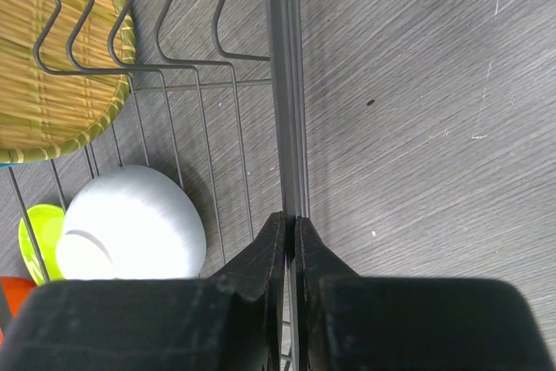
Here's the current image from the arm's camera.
<question>Under 20 cm from my fingertips to the lime-green plate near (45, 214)? Write 1 for yes and 0 for no.</question>
<answer>0</answer>
